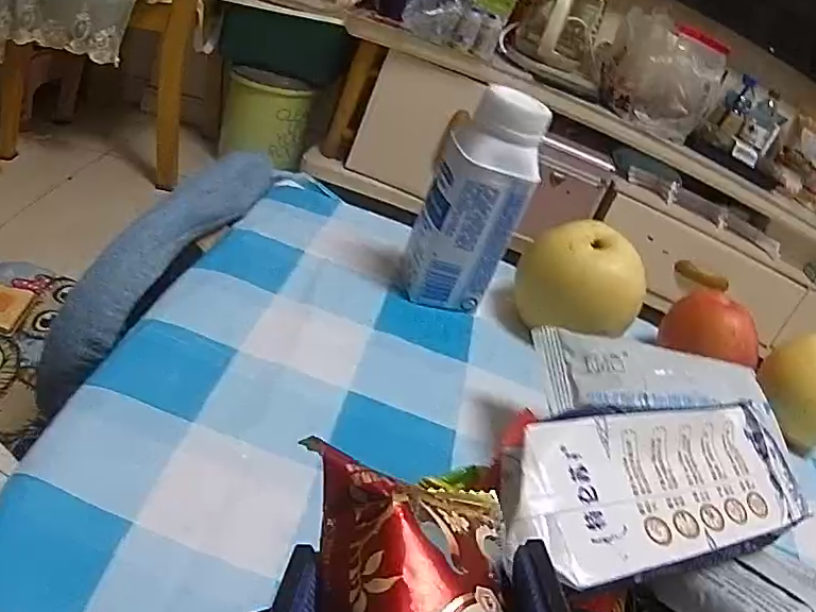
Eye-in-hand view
Question: Report the depth value at the white bottle at pixel (491, 171).
(A) 25.9 in (B) 13.1 in
Answer: (B)

Question: Does the width of the white bottle at pixel (491, 171) exceed 1.1 in?
(A) No (B) Yes
Answer: (B)

